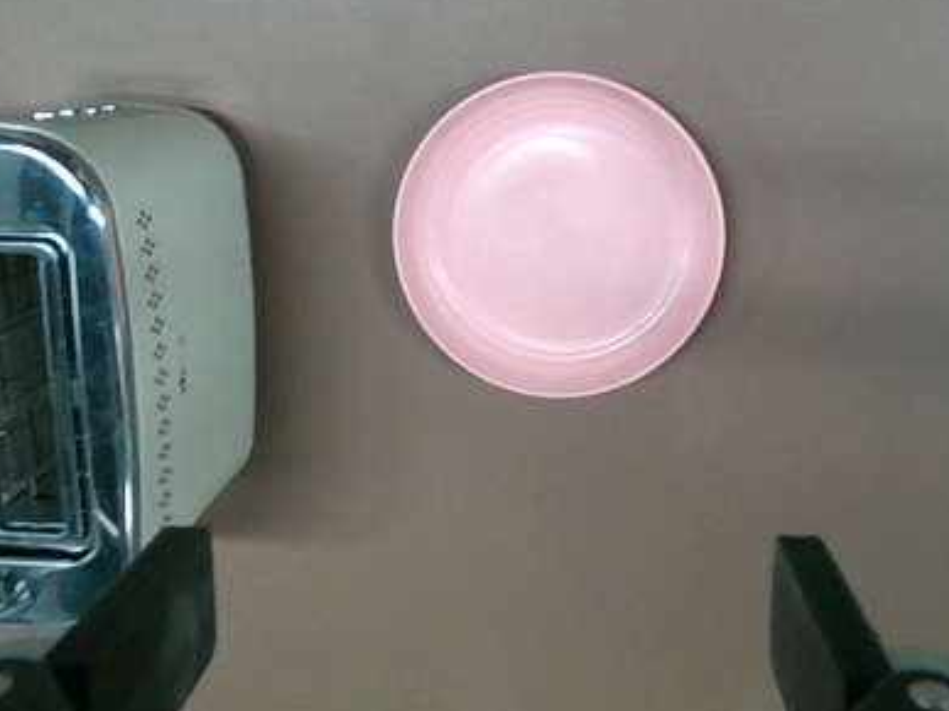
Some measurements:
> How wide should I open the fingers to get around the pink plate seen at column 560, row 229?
Approximately 19.9 centimeters
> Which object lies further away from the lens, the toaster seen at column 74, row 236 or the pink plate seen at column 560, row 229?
The pink plate
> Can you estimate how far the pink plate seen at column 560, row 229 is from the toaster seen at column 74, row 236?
Approximately 27.6 centimeters
